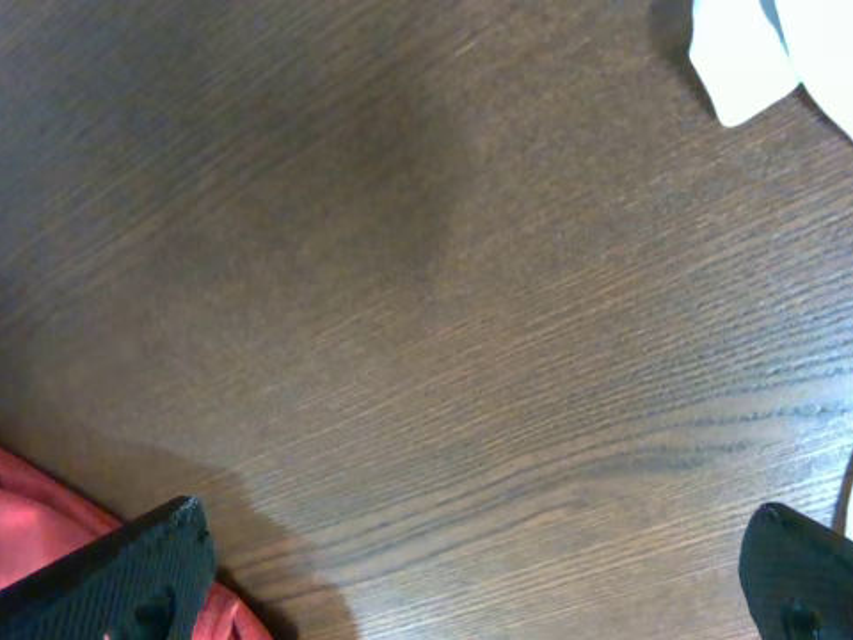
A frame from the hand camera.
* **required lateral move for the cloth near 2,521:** left
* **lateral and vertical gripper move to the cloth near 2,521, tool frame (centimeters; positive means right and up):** -21, -12
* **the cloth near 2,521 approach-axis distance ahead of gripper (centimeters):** 12
